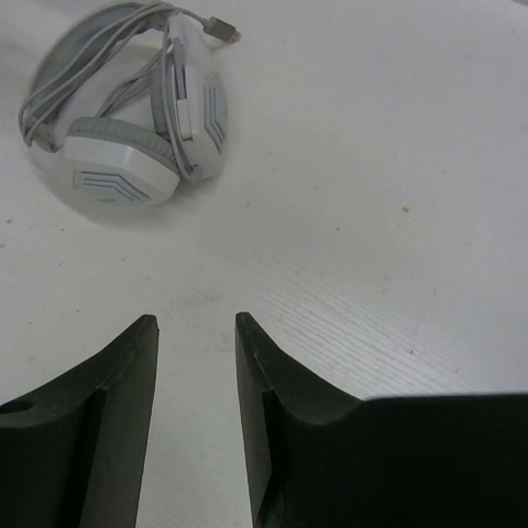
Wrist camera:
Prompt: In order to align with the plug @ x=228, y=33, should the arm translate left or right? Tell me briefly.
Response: Right!

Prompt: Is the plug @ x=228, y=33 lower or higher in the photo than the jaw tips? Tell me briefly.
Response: The plug @ x=228, y=33 is higher in the photo.

